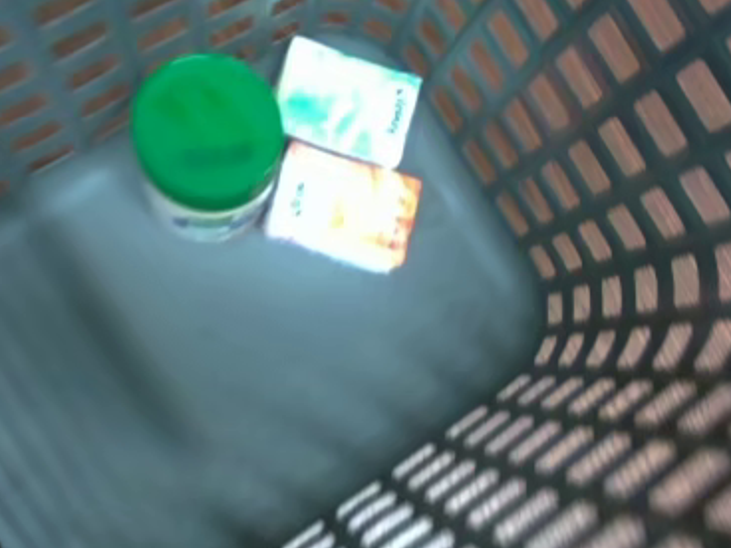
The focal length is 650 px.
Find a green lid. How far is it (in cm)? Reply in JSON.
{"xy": [205, 108], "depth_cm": 27.7}
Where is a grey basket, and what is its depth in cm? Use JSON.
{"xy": [666, 310], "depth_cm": 28.6}
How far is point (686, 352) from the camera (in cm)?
26.1
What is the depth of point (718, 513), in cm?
17.6
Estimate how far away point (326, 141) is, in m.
0.35
